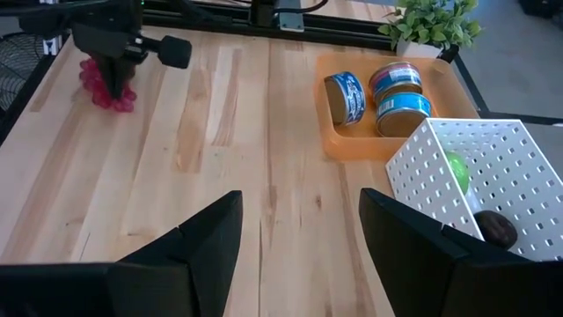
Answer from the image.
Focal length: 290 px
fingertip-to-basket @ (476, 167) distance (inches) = 18
